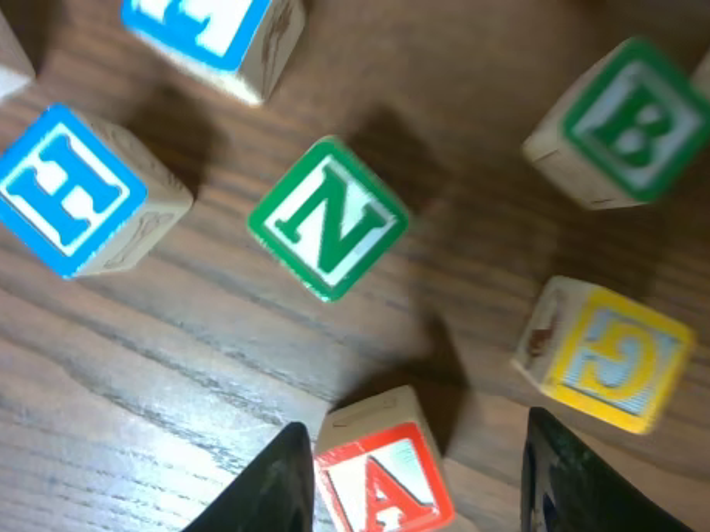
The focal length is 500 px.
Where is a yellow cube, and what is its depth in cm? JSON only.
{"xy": [602, 354], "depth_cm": 12.5}
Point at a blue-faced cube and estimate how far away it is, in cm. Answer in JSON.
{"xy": [228, 39], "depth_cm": 11.5}
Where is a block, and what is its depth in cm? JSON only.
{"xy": [79, 190], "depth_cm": 11.7}
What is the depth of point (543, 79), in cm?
14.9
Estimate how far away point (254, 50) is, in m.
0.119
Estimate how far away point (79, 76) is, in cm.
14.4
